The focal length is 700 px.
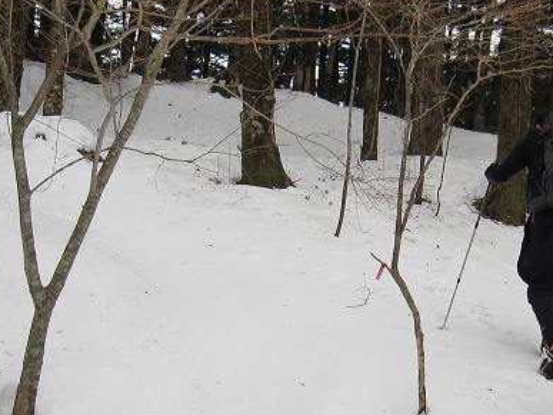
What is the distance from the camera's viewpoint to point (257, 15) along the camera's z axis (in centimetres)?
684

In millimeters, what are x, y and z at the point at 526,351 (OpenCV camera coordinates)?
(2054, 1178, 5577)

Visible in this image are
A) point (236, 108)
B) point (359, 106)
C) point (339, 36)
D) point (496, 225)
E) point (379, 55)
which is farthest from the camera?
point (359, 106)

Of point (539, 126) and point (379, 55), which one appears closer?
point (539, 126)

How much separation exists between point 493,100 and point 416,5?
24.1m

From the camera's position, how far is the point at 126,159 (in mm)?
9534

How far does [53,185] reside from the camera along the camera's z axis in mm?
7992

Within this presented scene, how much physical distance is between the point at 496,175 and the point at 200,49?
23.6 meters

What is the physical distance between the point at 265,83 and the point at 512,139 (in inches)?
146

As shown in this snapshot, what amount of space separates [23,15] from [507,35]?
587cm

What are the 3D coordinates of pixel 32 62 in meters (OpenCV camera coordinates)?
(-7.03, -4.16, 20.79)

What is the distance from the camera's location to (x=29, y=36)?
70.2 feet

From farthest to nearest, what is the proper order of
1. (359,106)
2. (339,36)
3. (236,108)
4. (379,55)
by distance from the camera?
(359,106)
(236,108)
(379,55)
(339,36)

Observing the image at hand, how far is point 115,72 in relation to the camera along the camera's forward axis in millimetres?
4051

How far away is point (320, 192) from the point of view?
9.58 metres

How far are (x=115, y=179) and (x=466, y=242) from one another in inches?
173

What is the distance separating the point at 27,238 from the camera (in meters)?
3.77

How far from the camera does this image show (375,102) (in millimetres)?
14041

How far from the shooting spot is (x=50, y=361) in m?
4.55

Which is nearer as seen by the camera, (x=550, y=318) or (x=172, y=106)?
(x=550, y=318)

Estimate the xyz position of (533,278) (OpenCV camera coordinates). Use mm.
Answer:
(1886, 518, 5010)

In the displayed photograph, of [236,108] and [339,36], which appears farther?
[236,108]

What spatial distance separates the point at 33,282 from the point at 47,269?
5.71ft
